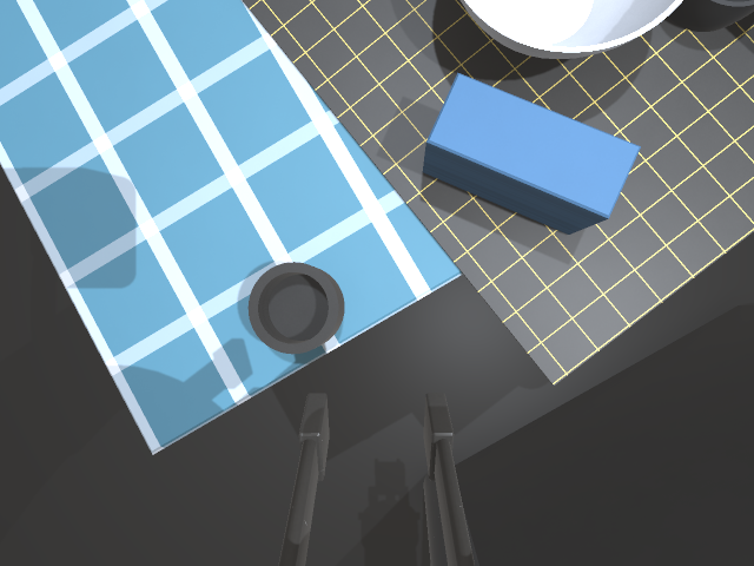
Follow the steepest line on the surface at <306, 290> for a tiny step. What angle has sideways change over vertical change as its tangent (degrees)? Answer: Around 90 degrees
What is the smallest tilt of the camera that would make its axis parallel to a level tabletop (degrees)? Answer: Around 85 degrees
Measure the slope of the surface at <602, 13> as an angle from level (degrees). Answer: Around 50 degrees
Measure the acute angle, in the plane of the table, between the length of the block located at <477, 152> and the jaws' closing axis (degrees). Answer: Around 25 degrees
